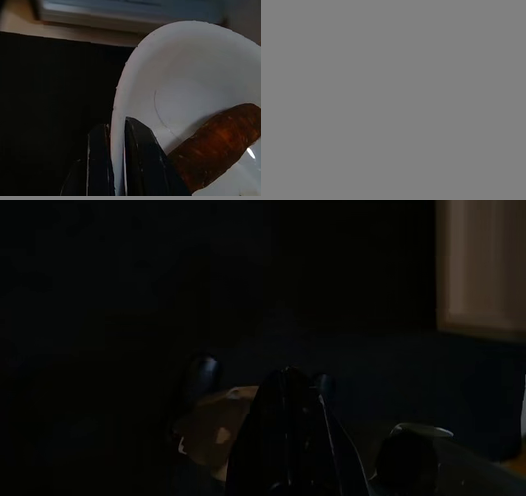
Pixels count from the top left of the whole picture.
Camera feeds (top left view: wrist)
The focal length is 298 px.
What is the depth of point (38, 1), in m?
0.764
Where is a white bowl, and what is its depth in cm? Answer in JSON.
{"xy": [201, 75], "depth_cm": 15.8}
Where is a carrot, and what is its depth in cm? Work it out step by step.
Location: (216, 141)
Opposite edges: (203, 124), (236, 162)
Size in the image = √((236 − 203)² + (162 − 124)²) = 50 px
True size ≈ 2.4 cm
Depth = focal length × true size / size in the image = 298 × 2.4 / 50 = 14.3 cm
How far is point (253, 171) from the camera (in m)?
0.162
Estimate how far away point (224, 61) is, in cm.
15.4
